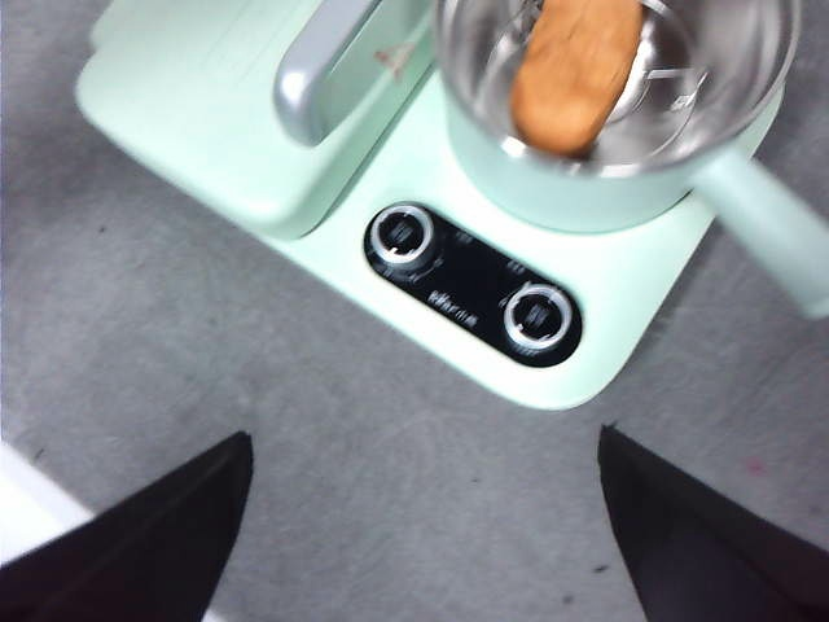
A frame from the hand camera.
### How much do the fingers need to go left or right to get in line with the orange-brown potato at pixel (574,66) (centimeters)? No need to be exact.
6 centimeters right

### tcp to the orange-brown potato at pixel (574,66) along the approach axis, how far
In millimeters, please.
169 millimeters

